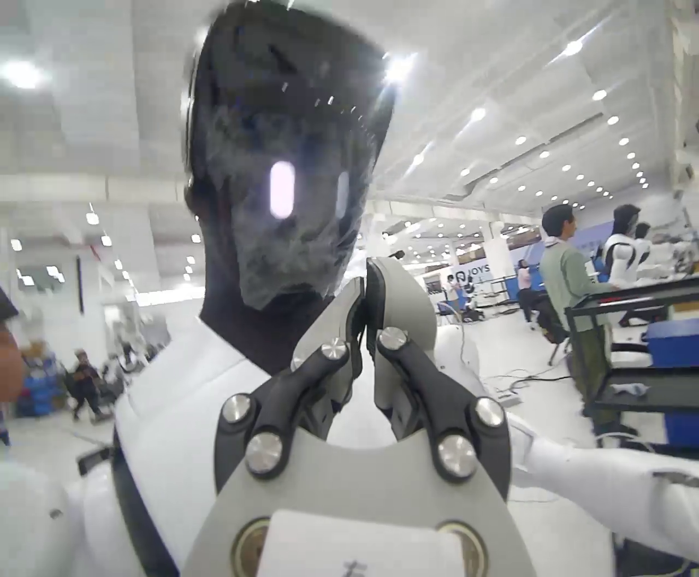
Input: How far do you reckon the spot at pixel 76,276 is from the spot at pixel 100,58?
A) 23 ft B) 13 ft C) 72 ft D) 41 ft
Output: B) 13 ft
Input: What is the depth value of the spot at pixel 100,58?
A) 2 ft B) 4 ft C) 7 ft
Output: C) 7 ft
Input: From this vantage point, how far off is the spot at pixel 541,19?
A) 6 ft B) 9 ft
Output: B) 9 ft
